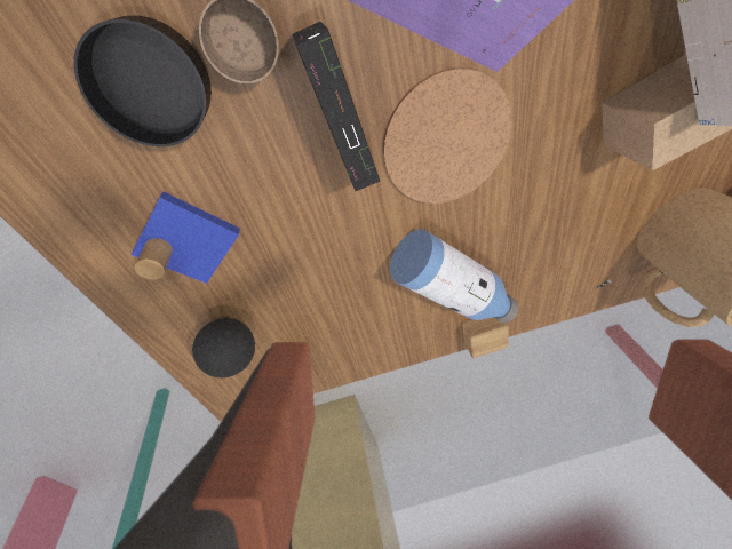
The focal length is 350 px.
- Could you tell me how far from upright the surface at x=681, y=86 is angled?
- 0 deg
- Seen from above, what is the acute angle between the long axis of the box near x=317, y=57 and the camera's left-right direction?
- 71 deg
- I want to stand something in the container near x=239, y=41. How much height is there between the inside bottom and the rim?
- 21 millimetres
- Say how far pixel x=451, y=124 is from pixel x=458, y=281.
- 130 millimetres
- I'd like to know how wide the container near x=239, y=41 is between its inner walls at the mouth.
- 39 millimetres
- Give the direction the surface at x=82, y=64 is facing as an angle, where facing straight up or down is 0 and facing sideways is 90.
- 89 deg
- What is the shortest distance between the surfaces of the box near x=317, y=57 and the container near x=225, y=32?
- 9 millimetres
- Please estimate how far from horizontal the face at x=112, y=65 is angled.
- 0 deg
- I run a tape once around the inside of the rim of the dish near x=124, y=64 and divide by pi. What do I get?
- 62 millimetres
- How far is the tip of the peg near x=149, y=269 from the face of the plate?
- 27 millimetres
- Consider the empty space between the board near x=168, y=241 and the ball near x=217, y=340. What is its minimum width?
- 42 millimetres
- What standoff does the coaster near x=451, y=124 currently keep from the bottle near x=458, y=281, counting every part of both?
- 23 millimetres
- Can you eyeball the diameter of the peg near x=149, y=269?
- 19 millimetres
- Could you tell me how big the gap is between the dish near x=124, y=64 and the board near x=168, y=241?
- 44 millimetres
